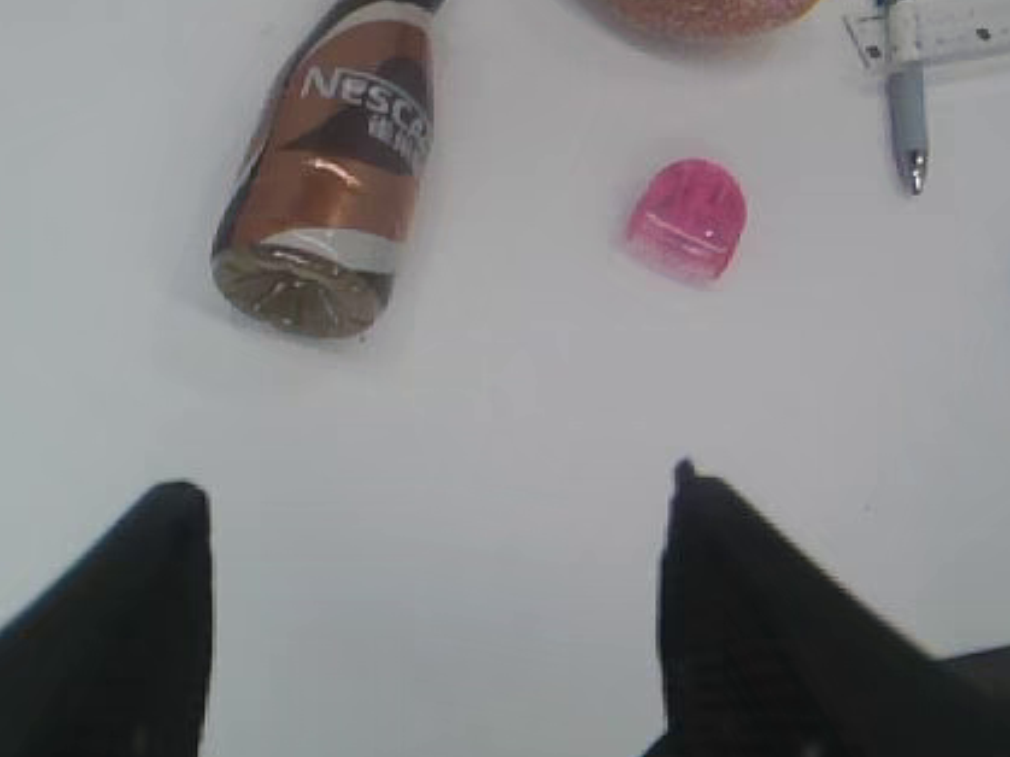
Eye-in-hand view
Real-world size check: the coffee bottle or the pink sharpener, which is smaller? the pink sharpener
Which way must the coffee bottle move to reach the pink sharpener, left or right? right
